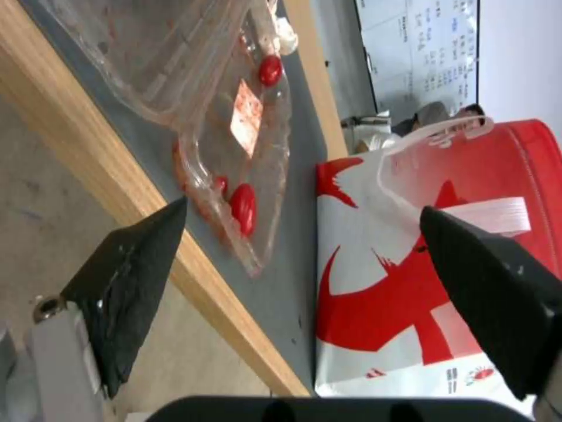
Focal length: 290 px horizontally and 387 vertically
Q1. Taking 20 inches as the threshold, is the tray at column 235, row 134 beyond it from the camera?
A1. No.

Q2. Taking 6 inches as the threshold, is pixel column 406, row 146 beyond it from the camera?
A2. Yes.

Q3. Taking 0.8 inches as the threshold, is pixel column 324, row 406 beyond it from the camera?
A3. Yes.

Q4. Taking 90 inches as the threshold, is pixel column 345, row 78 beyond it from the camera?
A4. Yes.

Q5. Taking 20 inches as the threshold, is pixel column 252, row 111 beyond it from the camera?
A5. No.

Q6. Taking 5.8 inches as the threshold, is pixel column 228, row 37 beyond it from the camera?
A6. Yes.

